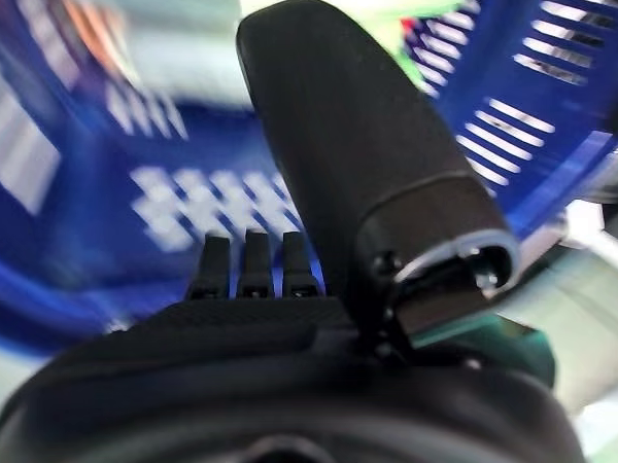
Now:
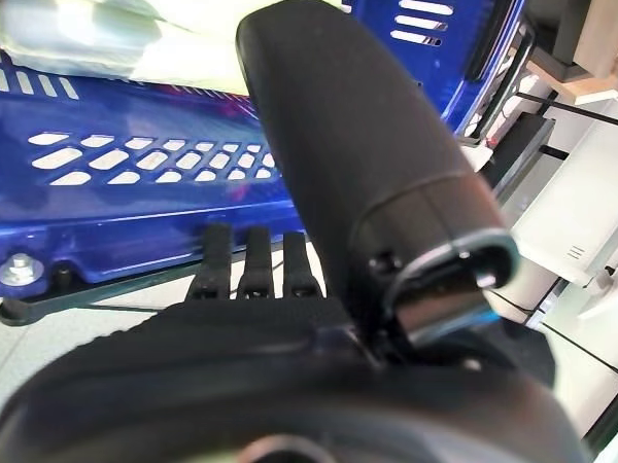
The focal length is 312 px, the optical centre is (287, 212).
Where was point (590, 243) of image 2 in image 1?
out of view
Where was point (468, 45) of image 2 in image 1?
[616, 89]
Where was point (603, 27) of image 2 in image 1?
out of view
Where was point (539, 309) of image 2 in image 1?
out of view
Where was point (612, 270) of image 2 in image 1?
out of view
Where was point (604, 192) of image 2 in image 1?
out of view
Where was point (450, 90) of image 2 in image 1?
[582, 138]
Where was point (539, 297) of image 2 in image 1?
out of view
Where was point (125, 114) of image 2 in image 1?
[217, 154]
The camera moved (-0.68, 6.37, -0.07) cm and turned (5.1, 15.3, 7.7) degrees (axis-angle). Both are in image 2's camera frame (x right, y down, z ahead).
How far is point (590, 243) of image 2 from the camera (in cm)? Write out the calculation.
Same point in image 1: out of view, so can't triangulate
Depth by eye ≈ 121.8 cm
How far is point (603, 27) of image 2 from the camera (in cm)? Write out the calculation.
Same point in image 1: out of view, so can't triangulate
Depth by eye ≈ 30.7 cm
